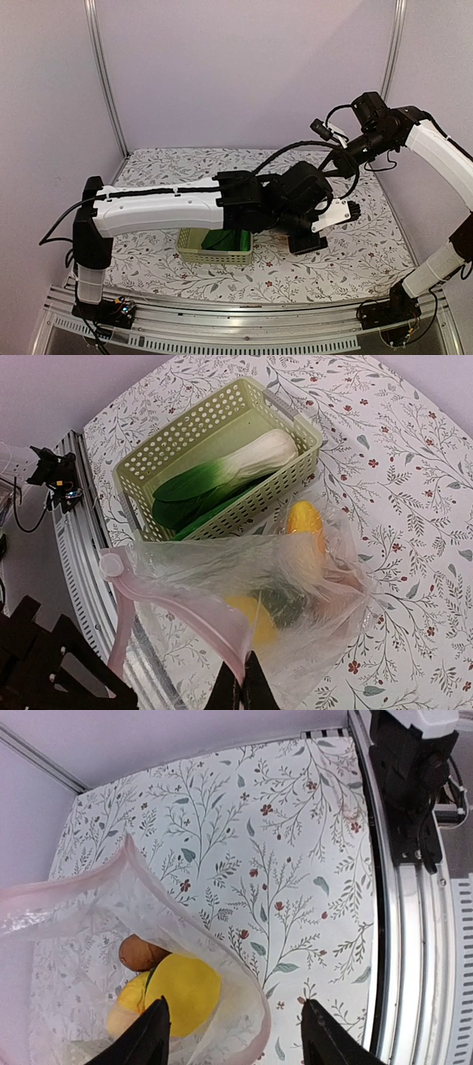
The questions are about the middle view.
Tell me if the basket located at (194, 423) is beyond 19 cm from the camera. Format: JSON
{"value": true}

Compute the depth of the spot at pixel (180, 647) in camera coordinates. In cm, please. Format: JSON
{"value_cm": 35.7}

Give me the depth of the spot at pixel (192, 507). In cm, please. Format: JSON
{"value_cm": 36.1}

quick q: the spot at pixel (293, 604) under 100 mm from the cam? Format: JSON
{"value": false}

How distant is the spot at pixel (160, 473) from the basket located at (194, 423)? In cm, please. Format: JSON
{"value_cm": 11.8}

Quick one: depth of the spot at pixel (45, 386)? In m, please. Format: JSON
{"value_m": 0.483}

